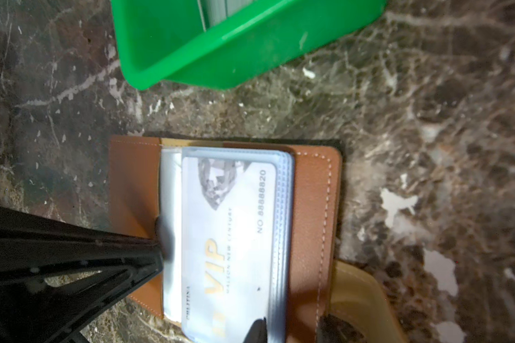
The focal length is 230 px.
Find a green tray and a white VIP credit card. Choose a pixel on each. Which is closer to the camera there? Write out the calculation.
Green tray: pixel (248, 55), depth ≈ 8.2 cm
White VIP credit card: pixel (229, 235), depth ≈ 10.7 cm
Compare the depths: 8.2 < 10.7
Closer to the camera: green tray
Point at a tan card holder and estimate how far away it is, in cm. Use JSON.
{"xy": [312, 217], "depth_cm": 9.2}
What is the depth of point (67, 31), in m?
0.181
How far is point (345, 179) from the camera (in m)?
0.090
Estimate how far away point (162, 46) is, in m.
0.092
